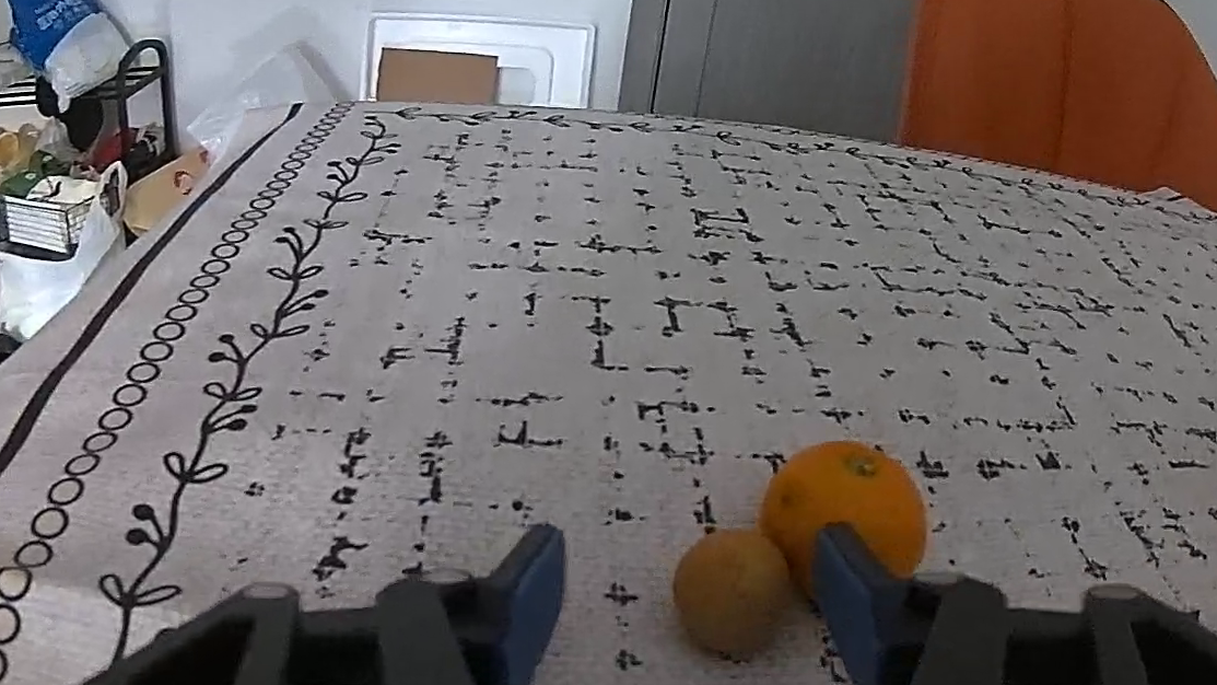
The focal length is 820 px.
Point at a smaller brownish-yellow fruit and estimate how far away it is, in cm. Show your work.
Pixel: (732, 593)
Endpoints: (678, 621), (787, 567)
Size in pixels = √((787 - 678)² + (621 - 567)²) = 122 px
Real size ≈ 2.5 cm
Depth = focal length × real size / size in pixels = 820 × 2.5 / 122 = 16.8 cm
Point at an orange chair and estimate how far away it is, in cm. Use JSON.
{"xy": [1065, 79], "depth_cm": 76.7}
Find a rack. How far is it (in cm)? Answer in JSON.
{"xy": [48, 144], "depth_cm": 126.1}
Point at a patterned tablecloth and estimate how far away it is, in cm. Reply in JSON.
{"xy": [595, 298], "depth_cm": 27.3}
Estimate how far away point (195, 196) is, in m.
0.30
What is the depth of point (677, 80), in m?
1.63
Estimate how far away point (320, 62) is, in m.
1.50
